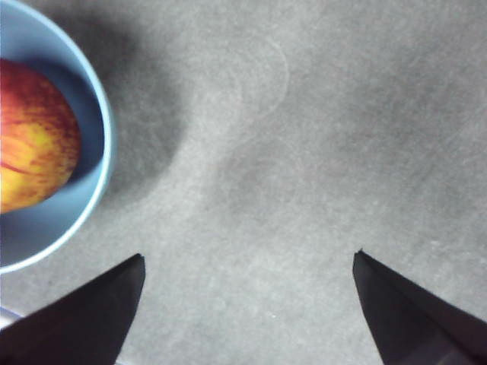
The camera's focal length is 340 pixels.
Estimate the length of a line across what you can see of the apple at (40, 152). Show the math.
Physical span ≈ 5.9 cm
Opposite edges: (40, 74), (40, 201)
Apparent span = 201 - 74 = 127 px
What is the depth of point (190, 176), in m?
0.207
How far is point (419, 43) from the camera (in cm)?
21.2
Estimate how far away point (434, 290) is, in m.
0.224
